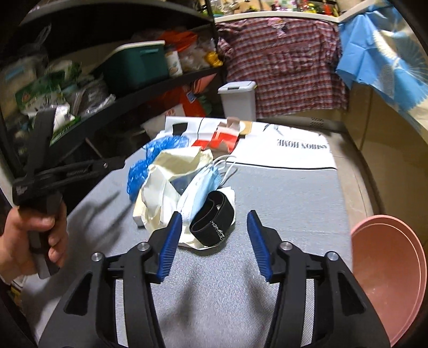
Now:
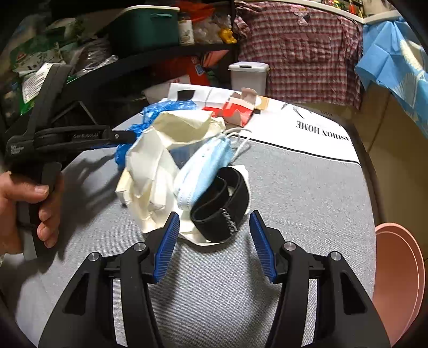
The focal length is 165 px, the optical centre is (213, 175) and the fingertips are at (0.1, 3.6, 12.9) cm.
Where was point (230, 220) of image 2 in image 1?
[218, 229]
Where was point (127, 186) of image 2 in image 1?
[143, 212]
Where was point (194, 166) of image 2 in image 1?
[190, 192]
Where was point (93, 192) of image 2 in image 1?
[107, 223]
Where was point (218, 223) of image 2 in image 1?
[209, 231]
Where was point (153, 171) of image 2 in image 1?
[160, 199]
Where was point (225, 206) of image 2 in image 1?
[214, 219]
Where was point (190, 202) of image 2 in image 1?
[189, 219]
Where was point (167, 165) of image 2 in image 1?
[170, 193]
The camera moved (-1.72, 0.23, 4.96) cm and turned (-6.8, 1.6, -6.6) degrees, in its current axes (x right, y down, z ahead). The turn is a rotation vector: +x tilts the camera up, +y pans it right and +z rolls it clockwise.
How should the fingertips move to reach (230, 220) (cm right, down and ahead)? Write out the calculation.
Match in image 1: (218, 229)
Lens distortion: small
Without the rotation = (218, 229) rotated by (6.8, -1.6, 6.6) degrees = (208, 208)
Disparity in x = 208 - 230 = -22 px
Pixels from centre = 208 - 213 = -5 px
Depth = (focal length * move right - pixels from centre * move ahead) / disparity = (165 * (-1.72) - (-5) * 4.96) / (-22) = (-283.8 - (-24.8)) / (-22) = -259 / (-22) = 11.8 cm
Right of the camera ~ 1.2 cm
Down from the camera ~ 3.4 cm
Offset = (right, down, depth) - fingertips = (1.2, 3.4, 11.8) - (0.1, 3.6, 12.9) = (1.1, -0.2, -1.1) cm
If I closed now, would that point be between the fingertips? yes
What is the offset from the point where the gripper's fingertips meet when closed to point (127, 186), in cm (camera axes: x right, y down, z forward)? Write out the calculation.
Match in image 1: (143, 212)
Lens distortion: too large to triangulate
Depth by eye ~ 11.6 cm
Right of the camera ~ -6.8 cm
Down from the camera ~ 0.9 cm
Offset = (right, down, depth) - fingertips = (-6.8, 0.9, 11.6) - (0.1, 3.6, 12.9) = (-6.9, -2.7, -1.3) cm
If I closed now, would that point be between the fingertips? no
